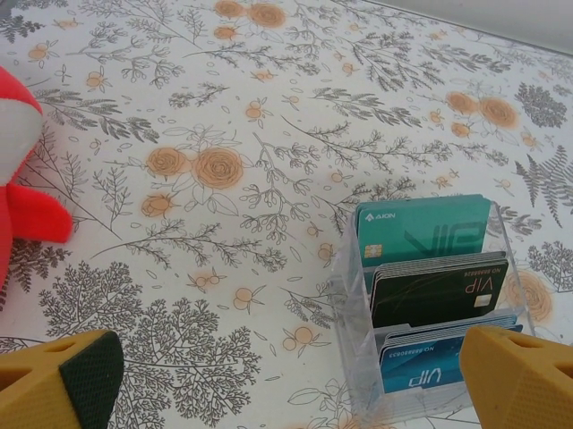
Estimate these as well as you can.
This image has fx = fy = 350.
Question: Work out how far the red plush toy located at (32, 214) is from the camera's viewpoint. Answer in inches. Just the number.
Answer: 8.7

Question: How far away along the pointing direction is the card holder located at (361, 341) from the gripper fingertips (inches)? Just the number.
Answer: 3.3

Question: Is the card holder located at (361, 341) on the gripper's line, within 2 inches?
Answer: No

